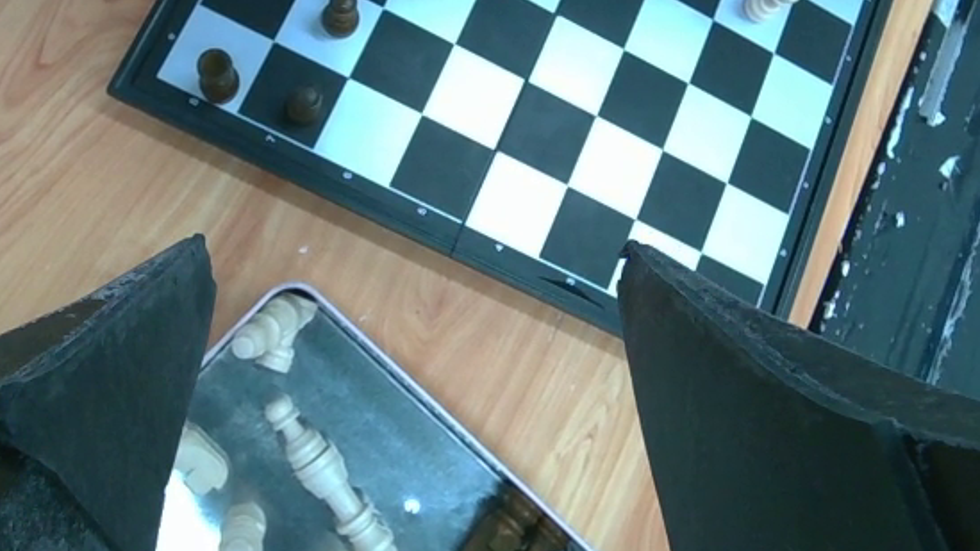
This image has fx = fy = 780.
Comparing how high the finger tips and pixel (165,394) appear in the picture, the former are higher.
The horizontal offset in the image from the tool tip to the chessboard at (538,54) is 53mm right.
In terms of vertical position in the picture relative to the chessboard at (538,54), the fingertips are further down.
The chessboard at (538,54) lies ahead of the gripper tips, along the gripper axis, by 182mm.
